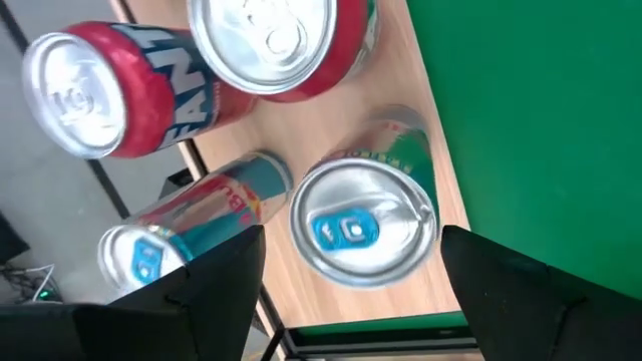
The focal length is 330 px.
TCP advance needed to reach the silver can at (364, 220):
3 centimeters
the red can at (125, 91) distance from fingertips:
12 centimeters
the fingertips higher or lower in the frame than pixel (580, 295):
higher
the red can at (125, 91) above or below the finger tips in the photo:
above
